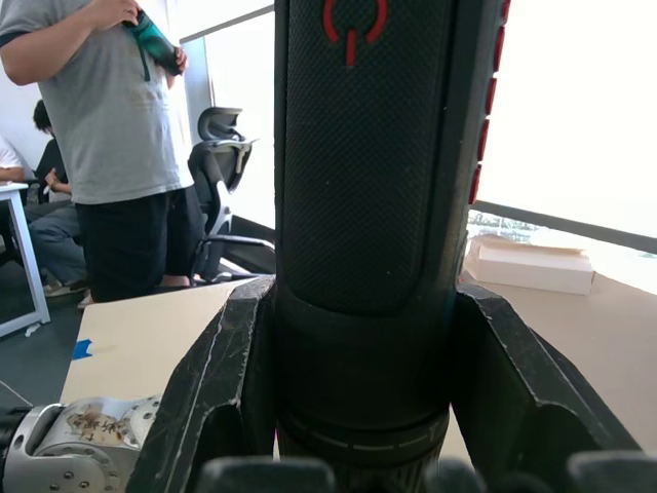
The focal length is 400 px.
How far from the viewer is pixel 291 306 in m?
0.071

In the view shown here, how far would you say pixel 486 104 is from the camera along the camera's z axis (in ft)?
0.203

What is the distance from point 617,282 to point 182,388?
78.9 centimetres

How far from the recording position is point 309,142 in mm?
61

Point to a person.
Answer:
(113, 113)

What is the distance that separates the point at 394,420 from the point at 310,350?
21 mm

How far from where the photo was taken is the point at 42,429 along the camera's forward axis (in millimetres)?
224

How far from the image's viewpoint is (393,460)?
76 millimetres

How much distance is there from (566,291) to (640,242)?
0.851 feet

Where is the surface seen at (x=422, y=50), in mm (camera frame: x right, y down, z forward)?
(13, -26, 55)

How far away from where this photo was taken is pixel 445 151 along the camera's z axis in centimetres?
5.9

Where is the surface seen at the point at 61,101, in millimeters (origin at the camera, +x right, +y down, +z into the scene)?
(-721, -387, 1077)

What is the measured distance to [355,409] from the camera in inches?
2.88

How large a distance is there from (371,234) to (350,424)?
1.46 inches

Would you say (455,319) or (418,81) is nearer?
(418,81)

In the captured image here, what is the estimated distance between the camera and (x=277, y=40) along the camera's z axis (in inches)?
2.45

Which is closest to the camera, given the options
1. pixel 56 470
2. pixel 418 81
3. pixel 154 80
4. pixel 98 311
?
pixel 418 81

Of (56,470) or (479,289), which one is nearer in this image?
(479,289)
